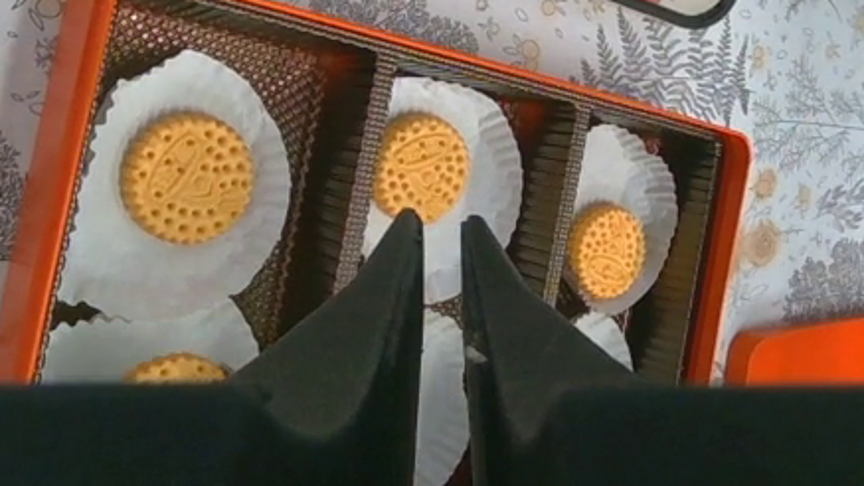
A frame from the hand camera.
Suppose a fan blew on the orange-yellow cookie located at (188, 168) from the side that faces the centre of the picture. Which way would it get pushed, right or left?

left

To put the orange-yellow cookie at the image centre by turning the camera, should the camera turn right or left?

left

